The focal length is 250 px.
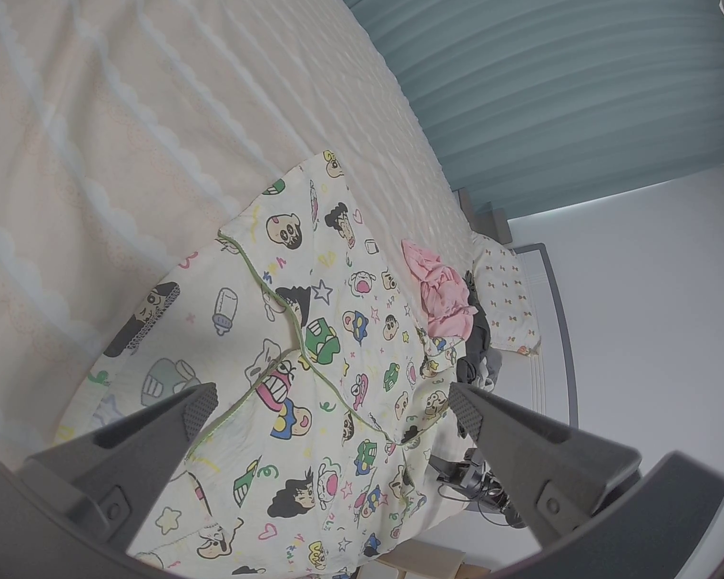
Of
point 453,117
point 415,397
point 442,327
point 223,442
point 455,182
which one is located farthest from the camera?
point 455,182

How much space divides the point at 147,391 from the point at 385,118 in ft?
2.444

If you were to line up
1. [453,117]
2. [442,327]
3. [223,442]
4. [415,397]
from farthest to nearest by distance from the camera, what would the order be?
[453,117]
[442,327]
[415,397]
[223,442]

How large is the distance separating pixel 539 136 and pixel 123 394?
5.935ft

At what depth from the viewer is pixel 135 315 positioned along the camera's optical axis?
0.120m

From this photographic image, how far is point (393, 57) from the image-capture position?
909 mm

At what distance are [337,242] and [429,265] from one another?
314 mm

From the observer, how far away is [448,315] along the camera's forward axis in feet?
1.886

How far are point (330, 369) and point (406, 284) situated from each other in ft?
0.920

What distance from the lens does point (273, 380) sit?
204 millimetres

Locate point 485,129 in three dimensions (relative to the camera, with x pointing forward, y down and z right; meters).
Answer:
(1.156, -0.877, 0.724)

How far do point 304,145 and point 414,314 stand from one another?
37.1 centimetres

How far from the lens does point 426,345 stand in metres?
0.491

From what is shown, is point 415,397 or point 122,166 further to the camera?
point 415,397

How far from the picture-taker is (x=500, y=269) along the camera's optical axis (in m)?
1.271

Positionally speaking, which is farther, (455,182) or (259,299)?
(455,182)

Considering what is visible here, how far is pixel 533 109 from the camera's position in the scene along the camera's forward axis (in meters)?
0.987

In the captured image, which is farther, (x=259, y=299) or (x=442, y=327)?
(x=442, y=327)

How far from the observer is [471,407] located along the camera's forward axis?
0.086 metres

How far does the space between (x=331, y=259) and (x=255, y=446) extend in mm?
213

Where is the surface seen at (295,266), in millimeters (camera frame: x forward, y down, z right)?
(239, -22, -66)

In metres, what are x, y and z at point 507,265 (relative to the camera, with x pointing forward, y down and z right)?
(1.323, -0.124, 0.839)

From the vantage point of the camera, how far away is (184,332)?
146 millimetres
